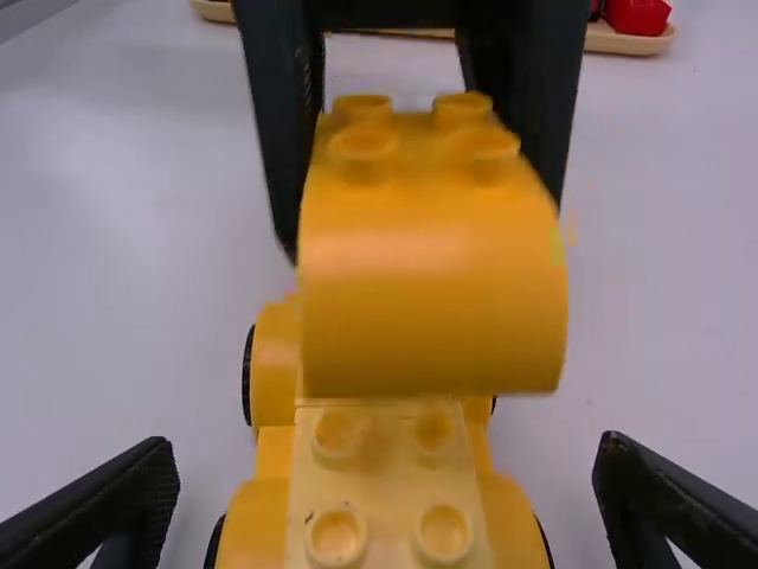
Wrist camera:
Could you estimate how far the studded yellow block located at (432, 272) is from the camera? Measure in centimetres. 5.3 centimetres
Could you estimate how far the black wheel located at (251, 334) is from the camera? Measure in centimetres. 11.2 centimetres
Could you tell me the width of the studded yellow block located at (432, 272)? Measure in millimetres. 31 millimetres
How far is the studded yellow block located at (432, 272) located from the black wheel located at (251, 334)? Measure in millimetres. 71 millimetres
